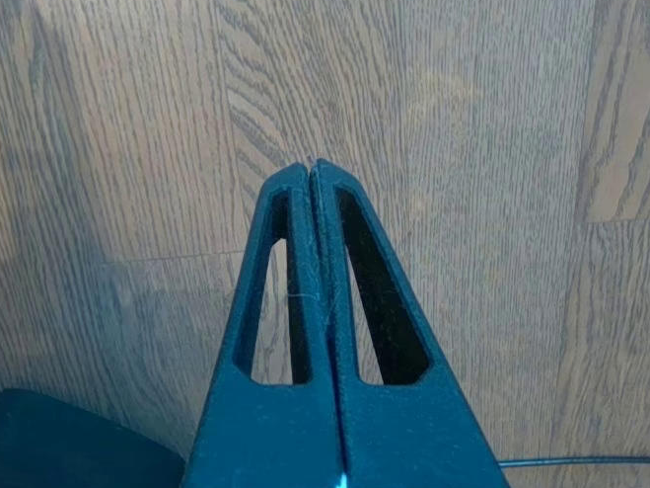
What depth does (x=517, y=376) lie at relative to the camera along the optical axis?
56.5 centimetres

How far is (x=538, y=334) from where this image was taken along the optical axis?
54.6 centimetres

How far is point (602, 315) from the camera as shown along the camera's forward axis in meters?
0.54

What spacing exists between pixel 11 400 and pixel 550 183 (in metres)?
0.47

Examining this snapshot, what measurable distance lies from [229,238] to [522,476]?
35.9 centimetres

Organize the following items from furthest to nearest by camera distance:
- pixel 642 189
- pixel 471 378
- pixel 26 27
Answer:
pixel 471 378
pixel 642 189
pixel 26 27

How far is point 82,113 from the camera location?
446mm

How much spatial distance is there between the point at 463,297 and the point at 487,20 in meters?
0.22

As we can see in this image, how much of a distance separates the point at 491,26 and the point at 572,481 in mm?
430

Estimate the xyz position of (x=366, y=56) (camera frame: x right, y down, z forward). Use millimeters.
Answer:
(27, -129, 436)

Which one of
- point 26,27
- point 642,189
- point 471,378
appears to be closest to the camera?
point 26,27

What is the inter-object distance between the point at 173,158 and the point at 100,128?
0.190 feet

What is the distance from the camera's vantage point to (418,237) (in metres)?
0.50

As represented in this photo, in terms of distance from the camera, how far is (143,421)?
1.899ft

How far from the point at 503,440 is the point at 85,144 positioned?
443 mm

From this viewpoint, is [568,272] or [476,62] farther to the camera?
[568,272]

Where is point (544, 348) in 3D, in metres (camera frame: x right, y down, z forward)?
(0.180, 0.086, 0.552)

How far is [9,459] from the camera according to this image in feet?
1.45

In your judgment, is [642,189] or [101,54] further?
[642,189]

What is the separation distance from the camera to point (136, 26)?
41.9cm

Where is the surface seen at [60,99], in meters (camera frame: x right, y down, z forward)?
(-0.193, -0.105, 0.440)

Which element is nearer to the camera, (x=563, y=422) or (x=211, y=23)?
(x=211, y=23)

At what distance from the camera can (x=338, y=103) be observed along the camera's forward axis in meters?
0.45
